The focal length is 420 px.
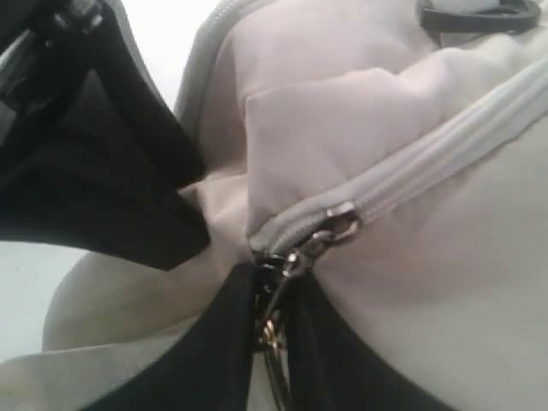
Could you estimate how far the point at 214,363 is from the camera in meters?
0.071

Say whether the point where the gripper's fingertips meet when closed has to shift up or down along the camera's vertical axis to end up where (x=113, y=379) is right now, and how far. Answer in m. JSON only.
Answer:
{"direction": "down", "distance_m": 0.040}

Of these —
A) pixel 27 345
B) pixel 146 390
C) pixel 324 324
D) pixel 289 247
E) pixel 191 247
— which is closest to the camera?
pixel 146 390

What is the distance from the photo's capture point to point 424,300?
0.127 m

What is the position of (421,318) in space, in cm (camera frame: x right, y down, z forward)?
(4.4, 3.8, 12.5)

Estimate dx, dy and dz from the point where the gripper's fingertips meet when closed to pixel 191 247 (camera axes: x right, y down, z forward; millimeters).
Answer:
(-26, -13, 19)

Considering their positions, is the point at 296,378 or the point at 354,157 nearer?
the point at 296,378

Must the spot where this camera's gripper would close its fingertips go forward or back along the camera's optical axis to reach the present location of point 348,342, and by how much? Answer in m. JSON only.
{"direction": "back", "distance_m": 0.040}

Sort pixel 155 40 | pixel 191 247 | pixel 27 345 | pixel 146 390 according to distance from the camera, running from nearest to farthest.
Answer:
pixel 146 390, pixel 191 247, pixel 27 345, pixel 155 40

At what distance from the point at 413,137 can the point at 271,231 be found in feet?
0.167

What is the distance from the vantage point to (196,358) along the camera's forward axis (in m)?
0.072

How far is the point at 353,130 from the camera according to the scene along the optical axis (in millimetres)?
121

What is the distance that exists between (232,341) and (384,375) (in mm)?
28

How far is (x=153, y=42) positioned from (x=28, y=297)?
0.223 m

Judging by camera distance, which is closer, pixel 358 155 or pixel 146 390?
pixel 146 390

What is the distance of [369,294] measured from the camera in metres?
0.127

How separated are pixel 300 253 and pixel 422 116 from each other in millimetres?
56

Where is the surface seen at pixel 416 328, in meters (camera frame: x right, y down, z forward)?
(0.042, 0.041, 0.124)

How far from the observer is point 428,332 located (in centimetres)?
12.4

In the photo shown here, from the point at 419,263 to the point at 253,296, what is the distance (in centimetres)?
5.6

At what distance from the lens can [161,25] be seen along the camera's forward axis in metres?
0.373

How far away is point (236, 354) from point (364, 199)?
56mm

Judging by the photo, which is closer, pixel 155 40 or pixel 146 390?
pixel 146 390

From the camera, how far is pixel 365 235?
0.413 ft

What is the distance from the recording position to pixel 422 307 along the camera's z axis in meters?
0.126

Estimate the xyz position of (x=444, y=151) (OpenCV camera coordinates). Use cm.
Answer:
(5.0, -1.1, 12.3)

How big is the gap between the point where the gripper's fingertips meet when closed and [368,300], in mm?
30
